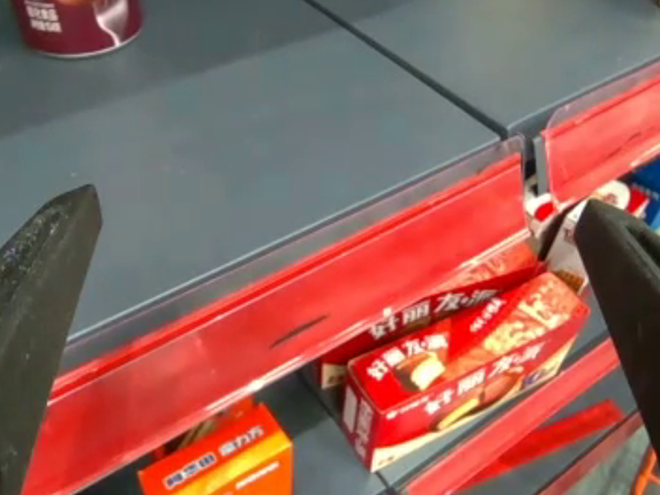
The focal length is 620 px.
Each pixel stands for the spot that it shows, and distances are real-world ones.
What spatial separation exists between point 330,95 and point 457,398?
14.43 inches

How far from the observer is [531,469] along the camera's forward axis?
3.377ft

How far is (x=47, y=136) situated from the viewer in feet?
0.86

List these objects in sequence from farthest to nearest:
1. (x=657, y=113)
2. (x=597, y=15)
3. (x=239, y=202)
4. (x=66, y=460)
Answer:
(x=597, y=15) > (x=657, y=113) > (x=239, y=202) > (x=66, y=460)

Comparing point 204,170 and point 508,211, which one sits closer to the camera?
point 204,170

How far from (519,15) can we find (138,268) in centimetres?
26.6

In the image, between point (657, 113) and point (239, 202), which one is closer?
point (239, 202)

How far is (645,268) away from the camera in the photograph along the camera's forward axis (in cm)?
10.8

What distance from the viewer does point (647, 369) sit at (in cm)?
10.6

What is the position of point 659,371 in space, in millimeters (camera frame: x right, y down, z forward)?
(52, 20, 103)

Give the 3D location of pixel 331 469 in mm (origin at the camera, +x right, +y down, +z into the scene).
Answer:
(-1, 210, 588)

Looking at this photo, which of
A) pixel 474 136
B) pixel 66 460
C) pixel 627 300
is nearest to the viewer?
pixel 627 300

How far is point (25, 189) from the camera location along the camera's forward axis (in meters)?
0.24

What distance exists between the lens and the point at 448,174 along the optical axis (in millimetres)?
260

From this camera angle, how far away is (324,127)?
275mm

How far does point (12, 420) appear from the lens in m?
0.09

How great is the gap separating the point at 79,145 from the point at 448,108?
0.543ft

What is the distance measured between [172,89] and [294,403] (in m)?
0.41

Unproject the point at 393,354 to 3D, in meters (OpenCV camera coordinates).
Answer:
(0.054, 0.095, 0.555)

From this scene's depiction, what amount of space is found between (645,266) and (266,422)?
1.175 feet

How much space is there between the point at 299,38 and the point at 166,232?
0.16 meters

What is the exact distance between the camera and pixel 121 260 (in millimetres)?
214
